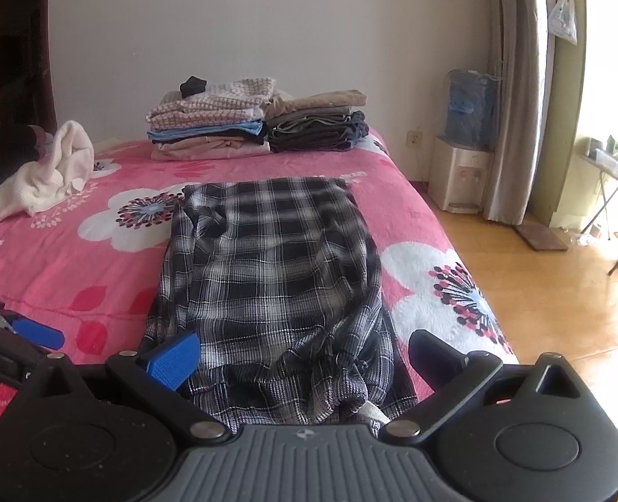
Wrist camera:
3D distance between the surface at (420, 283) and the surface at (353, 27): 148 cm
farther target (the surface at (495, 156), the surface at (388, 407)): the surface at (495, 156)
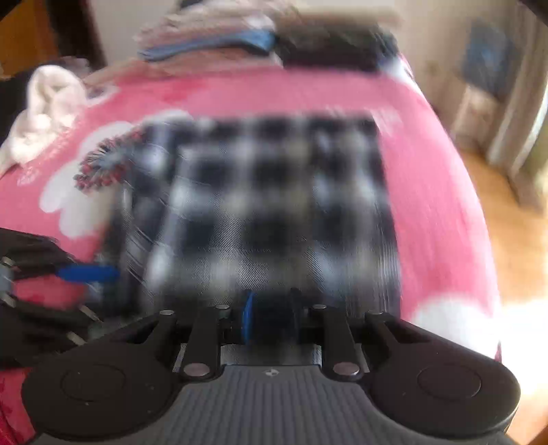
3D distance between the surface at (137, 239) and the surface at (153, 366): 15 cm
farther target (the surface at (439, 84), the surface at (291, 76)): the surface at (439, 84)
